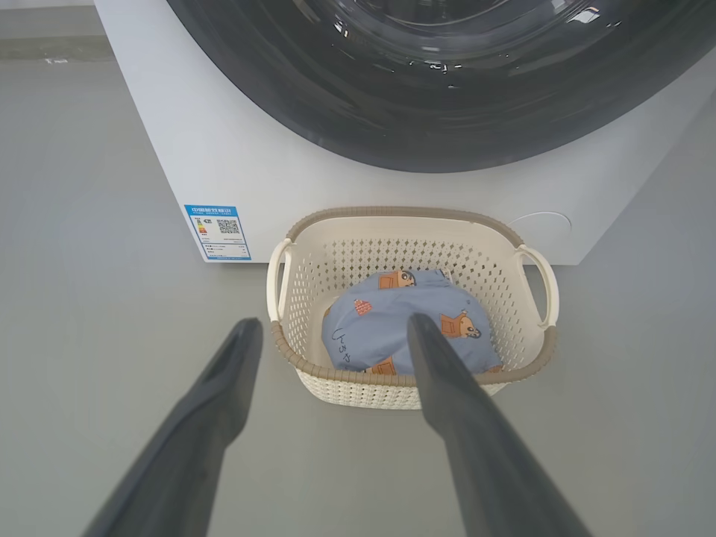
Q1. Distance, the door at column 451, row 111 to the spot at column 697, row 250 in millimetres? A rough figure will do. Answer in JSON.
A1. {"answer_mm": 568}

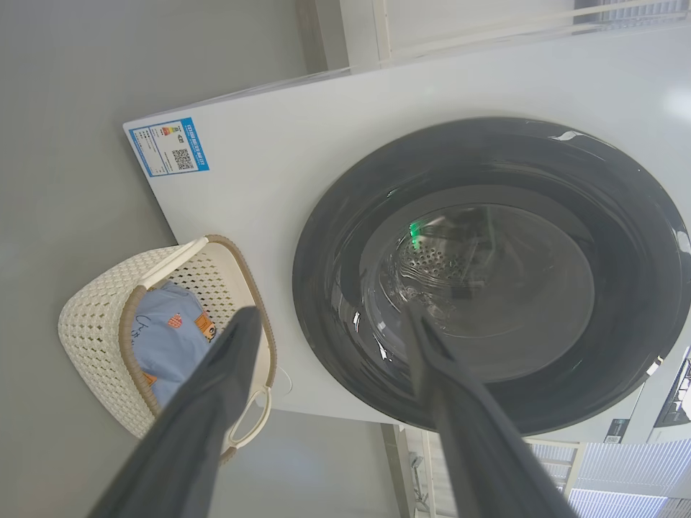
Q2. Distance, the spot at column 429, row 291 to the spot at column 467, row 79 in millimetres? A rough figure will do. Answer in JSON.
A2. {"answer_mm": 303}

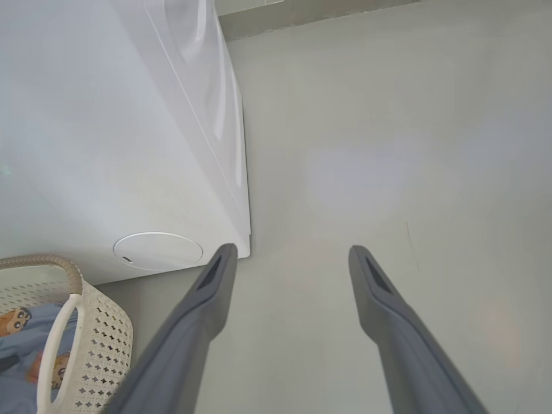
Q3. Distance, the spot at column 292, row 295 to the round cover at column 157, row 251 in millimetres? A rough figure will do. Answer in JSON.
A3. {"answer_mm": 179}

